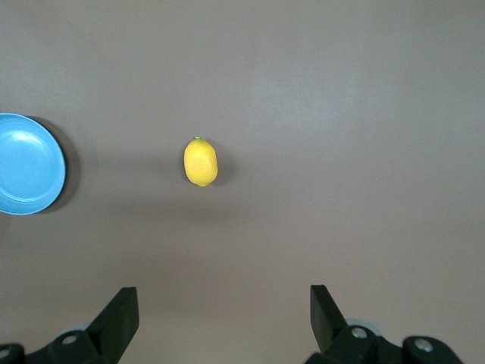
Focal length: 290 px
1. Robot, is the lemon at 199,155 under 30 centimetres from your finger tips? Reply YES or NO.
NO
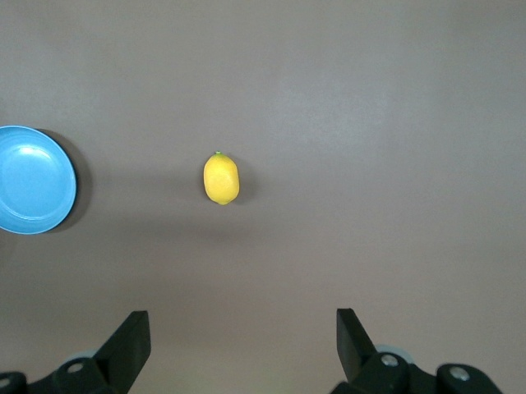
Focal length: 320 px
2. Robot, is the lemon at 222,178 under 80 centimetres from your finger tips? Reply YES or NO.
YES
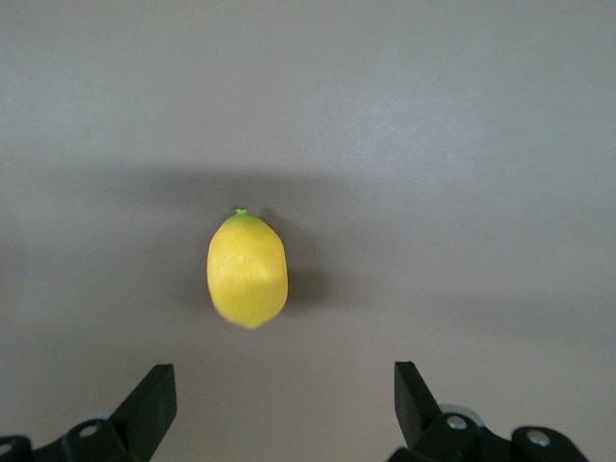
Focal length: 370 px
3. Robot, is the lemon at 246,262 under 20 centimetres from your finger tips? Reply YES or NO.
YES
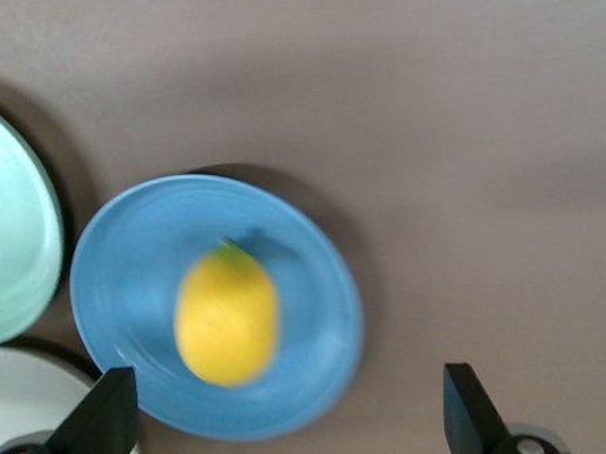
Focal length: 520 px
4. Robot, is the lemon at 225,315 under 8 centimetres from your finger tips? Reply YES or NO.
NO
